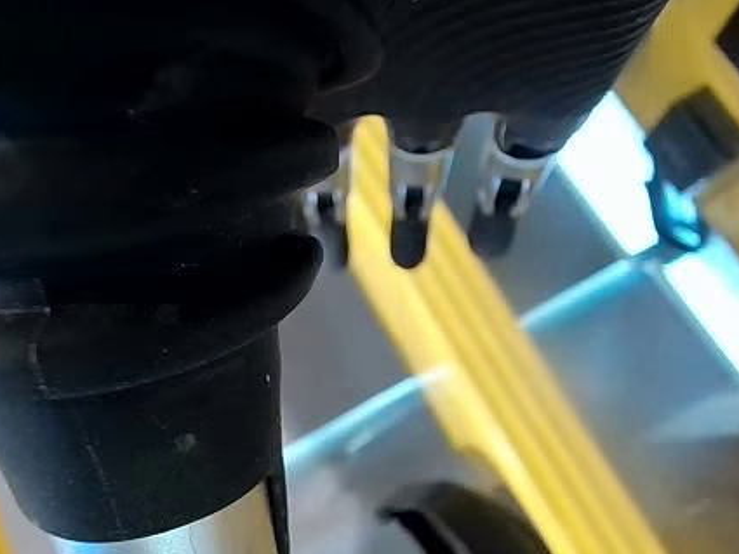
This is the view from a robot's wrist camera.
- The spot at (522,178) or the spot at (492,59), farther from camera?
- the spot at (522,178)
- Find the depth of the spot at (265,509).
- approximately 85 mm
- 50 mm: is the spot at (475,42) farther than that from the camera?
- yes
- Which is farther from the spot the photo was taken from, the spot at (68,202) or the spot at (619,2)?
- the spot at (619,2)
